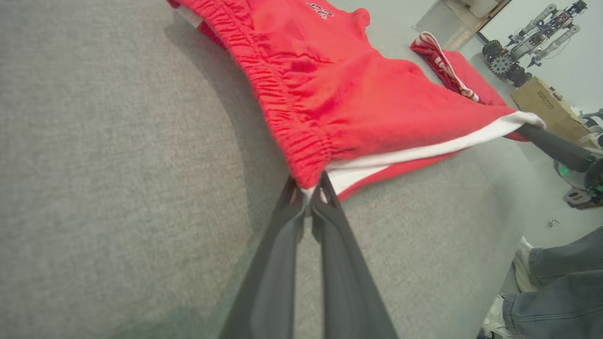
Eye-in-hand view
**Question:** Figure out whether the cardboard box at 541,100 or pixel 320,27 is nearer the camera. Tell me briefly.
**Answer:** Pixel 320,27 is in front.

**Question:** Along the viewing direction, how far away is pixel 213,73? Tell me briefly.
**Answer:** Roughly 16.1 cm from the viewpoint.

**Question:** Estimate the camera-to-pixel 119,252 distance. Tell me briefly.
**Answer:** About 9.3 cm from the camera.

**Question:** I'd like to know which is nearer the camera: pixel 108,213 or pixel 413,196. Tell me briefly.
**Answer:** That's pixel 108,213.

